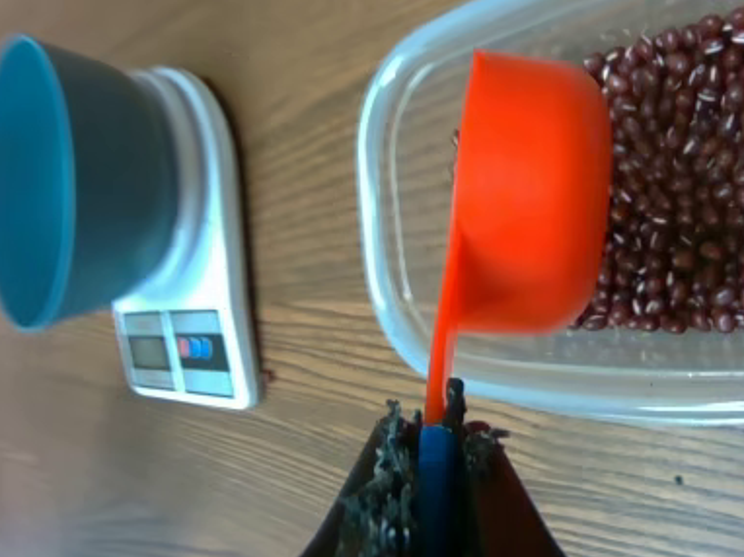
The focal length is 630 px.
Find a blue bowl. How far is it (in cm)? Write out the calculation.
Location: (78, 154)
Edges: (66, 51), (88, 311)
Size in the image = √((88 - 66)² + (311 - 51)²) = 261 px
Actual size ≈ 13.9 cm
Distance from the camera = focal length × actual size / size in the image = 630 × 13.9 / 261 = 33.6 cm
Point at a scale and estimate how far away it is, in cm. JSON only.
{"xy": [182, 314], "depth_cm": 40.5}
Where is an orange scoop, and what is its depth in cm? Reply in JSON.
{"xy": [532, 166], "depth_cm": 13.2}
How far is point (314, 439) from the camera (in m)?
0.354
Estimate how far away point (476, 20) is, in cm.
18.7
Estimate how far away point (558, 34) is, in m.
0.192
